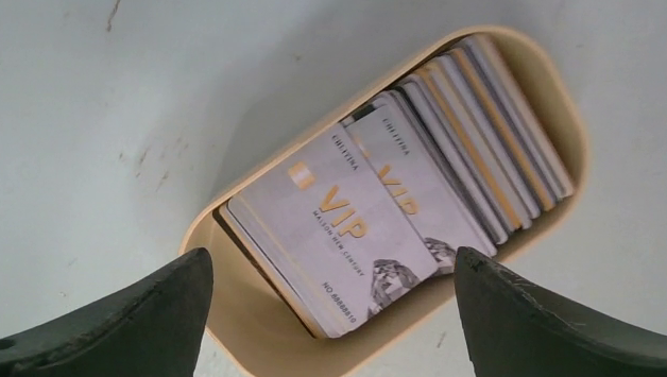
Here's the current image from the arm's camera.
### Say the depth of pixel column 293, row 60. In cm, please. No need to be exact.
Approximately 23 cm

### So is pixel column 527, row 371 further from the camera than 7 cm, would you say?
Yep

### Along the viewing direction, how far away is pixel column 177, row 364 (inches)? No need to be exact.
Approximately 5 in

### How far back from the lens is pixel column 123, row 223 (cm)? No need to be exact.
Approximately 23 cm

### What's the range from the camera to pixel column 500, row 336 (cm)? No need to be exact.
Approximately 11 cm

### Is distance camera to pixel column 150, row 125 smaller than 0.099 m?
Nope

